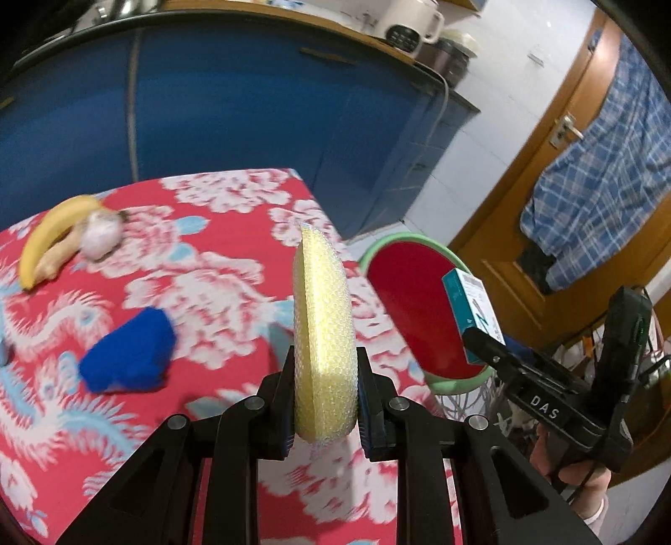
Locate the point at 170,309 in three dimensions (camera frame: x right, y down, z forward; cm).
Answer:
(-13.8, 1.9, 19.3)

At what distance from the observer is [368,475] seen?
165 millimetres

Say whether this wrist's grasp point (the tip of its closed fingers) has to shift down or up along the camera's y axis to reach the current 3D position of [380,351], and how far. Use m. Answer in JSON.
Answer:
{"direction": "down", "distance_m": 0.027}

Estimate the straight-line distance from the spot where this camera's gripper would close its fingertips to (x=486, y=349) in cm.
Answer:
12.3

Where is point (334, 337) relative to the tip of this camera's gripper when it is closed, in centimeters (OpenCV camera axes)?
(0.2, -1.8, -4.4)

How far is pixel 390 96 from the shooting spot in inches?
22.03

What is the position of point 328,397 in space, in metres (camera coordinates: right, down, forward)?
(0.000, 0.035, 0.078)

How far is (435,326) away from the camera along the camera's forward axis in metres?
0.478

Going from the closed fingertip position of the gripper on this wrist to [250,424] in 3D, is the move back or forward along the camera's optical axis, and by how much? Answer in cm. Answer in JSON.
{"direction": "back", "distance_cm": 6.5}

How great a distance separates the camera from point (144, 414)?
13.7cm

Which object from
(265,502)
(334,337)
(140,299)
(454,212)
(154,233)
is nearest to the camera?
(334,337)

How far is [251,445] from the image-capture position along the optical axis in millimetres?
60

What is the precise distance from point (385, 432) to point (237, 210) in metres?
0.290

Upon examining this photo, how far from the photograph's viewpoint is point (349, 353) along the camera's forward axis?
89mm

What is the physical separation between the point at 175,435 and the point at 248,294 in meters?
0.180

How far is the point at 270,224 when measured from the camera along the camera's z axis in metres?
0.292

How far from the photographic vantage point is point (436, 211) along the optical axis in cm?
123.4

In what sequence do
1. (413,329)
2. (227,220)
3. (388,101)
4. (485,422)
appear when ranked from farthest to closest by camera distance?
1. (388,101)
2. (413,329)
3. (227,220)
4. (485,422)

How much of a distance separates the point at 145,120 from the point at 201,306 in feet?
1.135

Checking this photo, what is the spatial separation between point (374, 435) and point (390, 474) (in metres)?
0.157

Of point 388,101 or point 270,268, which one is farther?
point 388,101

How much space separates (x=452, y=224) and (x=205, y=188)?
4.007ft

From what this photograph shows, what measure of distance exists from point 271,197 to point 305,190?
0.057 meters

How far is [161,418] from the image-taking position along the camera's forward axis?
141 millimetres

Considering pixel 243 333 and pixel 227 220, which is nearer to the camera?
pixel 243 333

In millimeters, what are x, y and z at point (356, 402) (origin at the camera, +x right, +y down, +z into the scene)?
(10, 41, 85)
